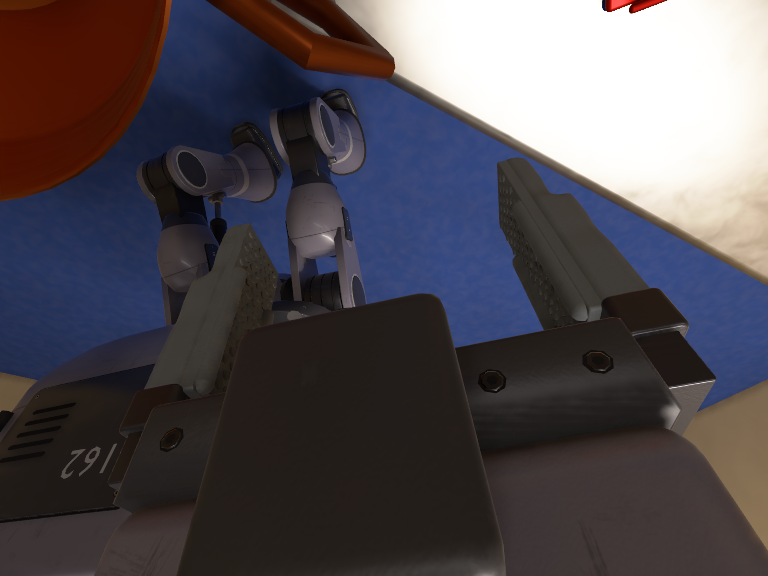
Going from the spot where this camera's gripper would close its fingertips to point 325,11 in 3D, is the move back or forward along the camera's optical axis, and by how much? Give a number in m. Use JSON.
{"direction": "forward", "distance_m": 0.099}

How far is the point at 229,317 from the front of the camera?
0.12m

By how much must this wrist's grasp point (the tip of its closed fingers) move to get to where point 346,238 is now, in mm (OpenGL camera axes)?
(-69, 69, -593)

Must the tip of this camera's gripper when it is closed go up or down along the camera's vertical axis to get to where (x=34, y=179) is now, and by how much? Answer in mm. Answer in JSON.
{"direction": "up", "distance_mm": 51}

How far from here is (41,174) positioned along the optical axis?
278mm

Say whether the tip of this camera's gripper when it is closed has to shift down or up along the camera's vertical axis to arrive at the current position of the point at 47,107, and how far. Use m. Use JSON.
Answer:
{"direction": "up", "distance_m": 0.114}

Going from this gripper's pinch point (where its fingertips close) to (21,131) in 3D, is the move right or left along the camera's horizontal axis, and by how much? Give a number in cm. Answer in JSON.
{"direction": "left", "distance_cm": 28.0}

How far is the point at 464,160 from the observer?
1269 mm

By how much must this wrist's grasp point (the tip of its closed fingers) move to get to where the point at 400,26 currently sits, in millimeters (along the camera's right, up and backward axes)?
(17, 199, -180)

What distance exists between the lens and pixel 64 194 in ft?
4.50

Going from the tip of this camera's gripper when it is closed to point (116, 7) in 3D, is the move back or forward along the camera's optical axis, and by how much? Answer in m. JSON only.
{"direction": "forward", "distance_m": 0.125}

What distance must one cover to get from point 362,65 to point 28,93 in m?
0.28

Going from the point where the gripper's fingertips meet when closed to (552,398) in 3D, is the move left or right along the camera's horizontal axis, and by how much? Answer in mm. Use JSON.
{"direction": "right", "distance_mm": 30}

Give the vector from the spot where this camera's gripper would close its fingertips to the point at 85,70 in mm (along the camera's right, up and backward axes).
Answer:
(-224, 139, -141)

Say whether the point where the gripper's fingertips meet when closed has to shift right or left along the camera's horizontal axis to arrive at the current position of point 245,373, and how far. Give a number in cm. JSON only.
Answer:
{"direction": "left", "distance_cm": 1.6}

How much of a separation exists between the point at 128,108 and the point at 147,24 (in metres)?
0.06

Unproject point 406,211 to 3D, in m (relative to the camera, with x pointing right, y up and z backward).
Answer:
(0.081, 0.275, -1.407)

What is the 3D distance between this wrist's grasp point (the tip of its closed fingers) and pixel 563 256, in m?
0.08

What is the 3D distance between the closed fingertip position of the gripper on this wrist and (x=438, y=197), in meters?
1.26
